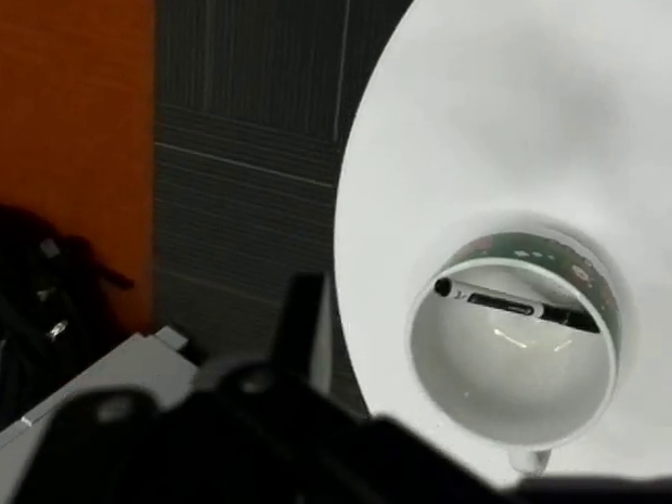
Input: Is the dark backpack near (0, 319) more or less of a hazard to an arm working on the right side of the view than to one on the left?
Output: less
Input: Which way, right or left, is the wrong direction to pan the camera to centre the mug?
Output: left
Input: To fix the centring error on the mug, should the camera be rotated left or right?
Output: right
